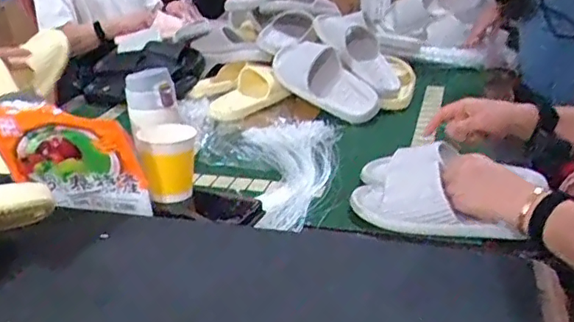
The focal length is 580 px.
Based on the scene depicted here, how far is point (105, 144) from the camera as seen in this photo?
649 millimetres

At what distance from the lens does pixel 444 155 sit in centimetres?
88.9

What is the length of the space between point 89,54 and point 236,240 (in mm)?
1596

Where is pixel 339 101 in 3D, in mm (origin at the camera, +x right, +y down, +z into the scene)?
(116, -132, 1277)

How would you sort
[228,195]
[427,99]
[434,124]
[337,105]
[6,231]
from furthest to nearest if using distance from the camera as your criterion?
[427,99] → [337,105] → [434,124] → [228,195] → [6,231]

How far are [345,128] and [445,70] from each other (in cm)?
56.4

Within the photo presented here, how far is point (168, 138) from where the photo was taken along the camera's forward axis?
2.422 feet

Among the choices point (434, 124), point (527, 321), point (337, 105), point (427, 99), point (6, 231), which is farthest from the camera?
point (427, 99)

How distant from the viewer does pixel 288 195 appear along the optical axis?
0.930m

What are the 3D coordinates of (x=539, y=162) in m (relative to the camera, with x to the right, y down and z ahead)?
(0.443, 0.002, 1.020)

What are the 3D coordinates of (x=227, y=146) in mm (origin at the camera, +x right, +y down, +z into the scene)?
(-118, -28, 1138)

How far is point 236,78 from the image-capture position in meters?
1.418

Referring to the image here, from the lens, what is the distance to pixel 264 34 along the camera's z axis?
1.541 m

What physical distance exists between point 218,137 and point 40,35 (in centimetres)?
43.7

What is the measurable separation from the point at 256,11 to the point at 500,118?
104.1 cm

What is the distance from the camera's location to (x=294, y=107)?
1.300 m

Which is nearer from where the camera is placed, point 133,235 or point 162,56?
point 133,235

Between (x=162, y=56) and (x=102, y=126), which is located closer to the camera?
(x=102, y=126)

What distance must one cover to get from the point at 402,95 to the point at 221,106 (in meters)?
0.415

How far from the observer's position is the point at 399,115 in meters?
1.264

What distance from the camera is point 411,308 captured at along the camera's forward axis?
1.656 ft

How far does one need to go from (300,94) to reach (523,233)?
2.217 ft

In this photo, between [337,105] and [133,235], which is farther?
[337,105]
